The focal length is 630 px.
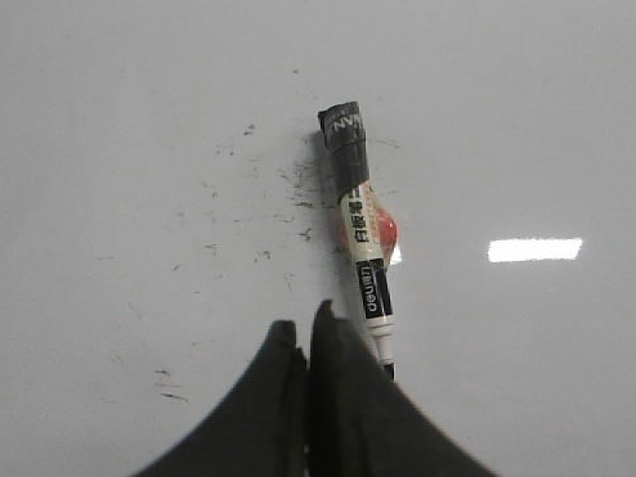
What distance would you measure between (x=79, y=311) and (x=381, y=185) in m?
0.17

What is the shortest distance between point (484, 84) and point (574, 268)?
0.353 feet

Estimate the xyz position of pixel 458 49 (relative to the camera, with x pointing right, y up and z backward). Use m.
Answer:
(0.076, 0.102, -0.340)

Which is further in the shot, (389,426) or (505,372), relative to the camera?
(505,372)

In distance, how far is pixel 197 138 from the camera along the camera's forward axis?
1.114 feet

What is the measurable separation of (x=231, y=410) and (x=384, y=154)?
0.856 feet

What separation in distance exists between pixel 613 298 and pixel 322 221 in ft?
0.51

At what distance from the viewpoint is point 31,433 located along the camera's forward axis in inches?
12.84

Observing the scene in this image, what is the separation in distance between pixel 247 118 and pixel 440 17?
0.12 m

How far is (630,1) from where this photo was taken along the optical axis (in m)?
0.34

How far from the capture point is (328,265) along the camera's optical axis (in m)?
0.33

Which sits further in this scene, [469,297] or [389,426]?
[469,297]

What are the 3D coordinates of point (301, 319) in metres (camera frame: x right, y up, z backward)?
(-0.008, -0.042, -0.330)

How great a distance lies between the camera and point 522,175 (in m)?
0.33

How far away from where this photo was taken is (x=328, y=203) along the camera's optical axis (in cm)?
33.5

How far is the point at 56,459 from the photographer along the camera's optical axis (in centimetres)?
32.5

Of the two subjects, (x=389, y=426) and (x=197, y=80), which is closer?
(x=389, y=426)

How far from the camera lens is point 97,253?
0.34m

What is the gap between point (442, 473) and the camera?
73mm

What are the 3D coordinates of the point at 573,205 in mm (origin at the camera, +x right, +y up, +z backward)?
(133, 18, -332)

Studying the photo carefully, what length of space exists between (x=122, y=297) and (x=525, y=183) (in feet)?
0.72
